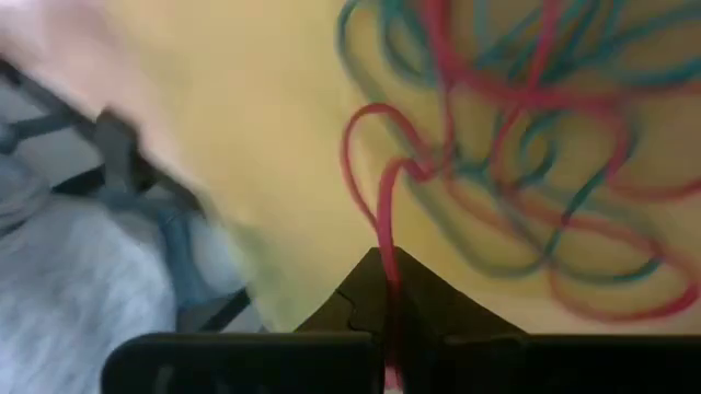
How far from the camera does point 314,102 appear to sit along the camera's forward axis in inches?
5.65

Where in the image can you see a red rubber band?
(386, 235)

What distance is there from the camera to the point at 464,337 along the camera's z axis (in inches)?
2.22

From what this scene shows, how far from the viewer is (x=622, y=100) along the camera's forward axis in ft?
0.314

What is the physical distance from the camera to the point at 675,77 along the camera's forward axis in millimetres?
88

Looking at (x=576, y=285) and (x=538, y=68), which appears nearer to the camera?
(x=538, y=68)

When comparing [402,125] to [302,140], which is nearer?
[402,125]

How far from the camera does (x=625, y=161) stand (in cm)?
10.3

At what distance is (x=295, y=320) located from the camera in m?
0.254

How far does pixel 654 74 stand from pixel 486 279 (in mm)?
93

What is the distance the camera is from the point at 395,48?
0.383ft

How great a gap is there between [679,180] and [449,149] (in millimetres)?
65

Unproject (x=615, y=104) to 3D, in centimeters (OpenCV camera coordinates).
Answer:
(7.2, -2.6, 9.7)

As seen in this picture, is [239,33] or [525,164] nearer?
[525,164]

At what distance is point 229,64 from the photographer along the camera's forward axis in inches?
5.99

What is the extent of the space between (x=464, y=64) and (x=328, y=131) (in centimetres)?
6.1

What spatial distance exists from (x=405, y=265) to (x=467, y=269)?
76 mm

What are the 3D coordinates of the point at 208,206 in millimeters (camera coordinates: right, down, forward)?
(-90, 4, 224)
